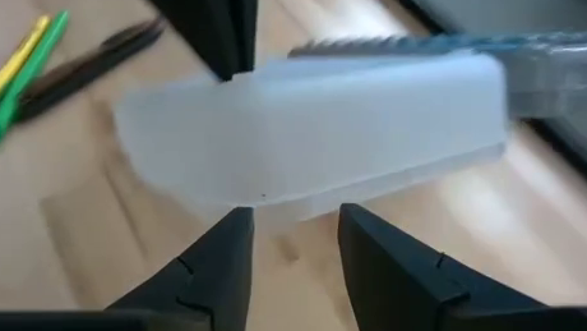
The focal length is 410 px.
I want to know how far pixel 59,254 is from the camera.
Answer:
23.8 centimeters
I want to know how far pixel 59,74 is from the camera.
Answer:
30.1 centimeters
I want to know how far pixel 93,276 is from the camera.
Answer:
23.6 centimeters
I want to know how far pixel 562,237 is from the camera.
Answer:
36.0 centimeters
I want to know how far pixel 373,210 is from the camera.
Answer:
32.1 centimeters
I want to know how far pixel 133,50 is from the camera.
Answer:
33.8 centimeters
